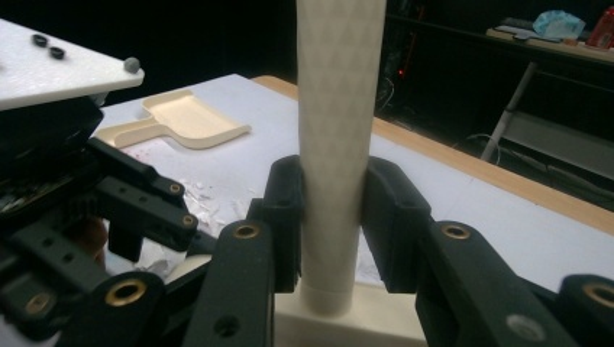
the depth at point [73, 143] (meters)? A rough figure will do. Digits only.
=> 0.14
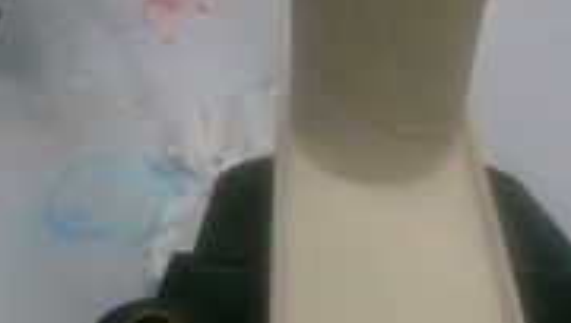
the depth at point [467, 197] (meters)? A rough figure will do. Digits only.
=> 0.09
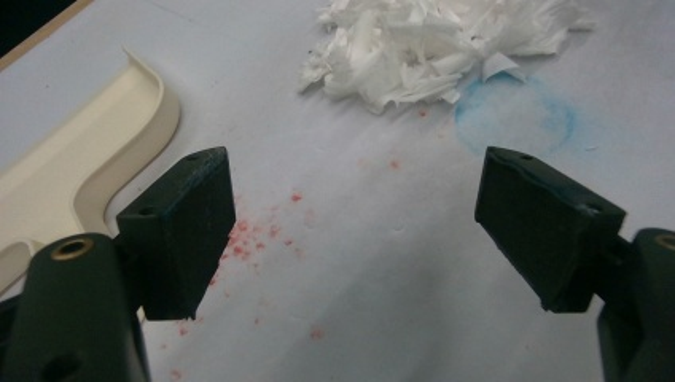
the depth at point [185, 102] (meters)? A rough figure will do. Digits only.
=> 0.21
